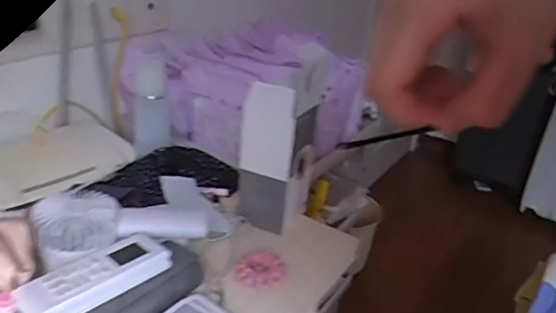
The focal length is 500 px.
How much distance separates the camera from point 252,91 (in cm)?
54.1

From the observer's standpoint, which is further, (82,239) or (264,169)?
(264,169)

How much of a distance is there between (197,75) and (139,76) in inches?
4.25

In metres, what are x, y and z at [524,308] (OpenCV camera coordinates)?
(0.507, 0.313, 1.035)

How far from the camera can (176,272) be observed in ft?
1.527

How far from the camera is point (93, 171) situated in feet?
2.113

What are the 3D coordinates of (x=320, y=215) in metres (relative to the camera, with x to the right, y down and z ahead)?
(0.093, 0.130, 1.105)

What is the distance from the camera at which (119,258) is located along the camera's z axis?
1.454ft

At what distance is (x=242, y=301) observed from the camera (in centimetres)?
51.6

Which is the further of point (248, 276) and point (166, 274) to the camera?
point (248, 276)

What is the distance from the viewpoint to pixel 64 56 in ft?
2.433

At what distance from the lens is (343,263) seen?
2.067 feet

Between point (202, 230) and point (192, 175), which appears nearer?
point (202, 230)

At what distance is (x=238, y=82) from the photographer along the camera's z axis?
0.707m

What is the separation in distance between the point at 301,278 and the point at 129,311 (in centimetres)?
26.5

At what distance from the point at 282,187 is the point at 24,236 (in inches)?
10.63

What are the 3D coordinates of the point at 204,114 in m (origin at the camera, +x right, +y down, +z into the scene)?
(-0.110, -0.063, 0.750)

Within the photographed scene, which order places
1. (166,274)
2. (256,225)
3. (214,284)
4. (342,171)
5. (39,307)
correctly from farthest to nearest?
(342,171) → (256,225) → (214,284) → (166,274) → (39,307)

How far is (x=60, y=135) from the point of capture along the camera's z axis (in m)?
0.717

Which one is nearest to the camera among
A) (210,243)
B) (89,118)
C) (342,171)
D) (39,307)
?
(39,307)

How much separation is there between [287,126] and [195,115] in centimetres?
26.8

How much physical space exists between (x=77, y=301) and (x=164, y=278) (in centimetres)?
8.2

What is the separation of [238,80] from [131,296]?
0.366m
